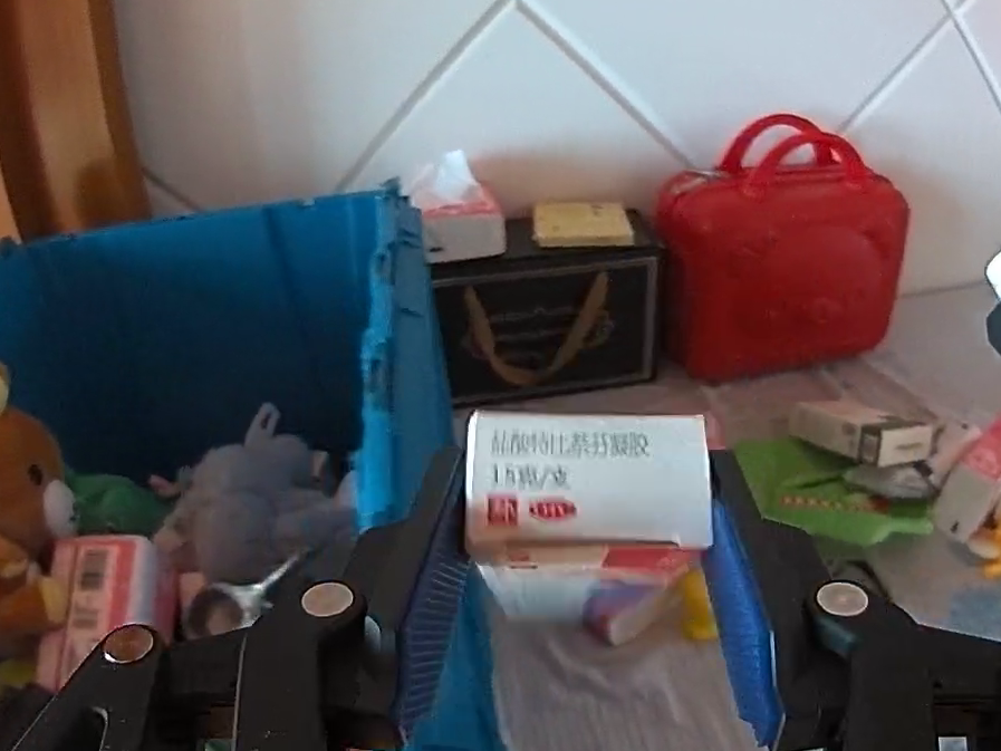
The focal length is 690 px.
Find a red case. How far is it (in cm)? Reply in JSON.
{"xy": [782, 258], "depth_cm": 71.7}
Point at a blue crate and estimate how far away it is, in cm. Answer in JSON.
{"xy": [144, 338], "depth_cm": 54.4}
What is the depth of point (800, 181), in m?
0.736
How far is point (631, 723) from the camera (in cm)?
43.7
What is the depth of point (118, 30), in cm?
58.4
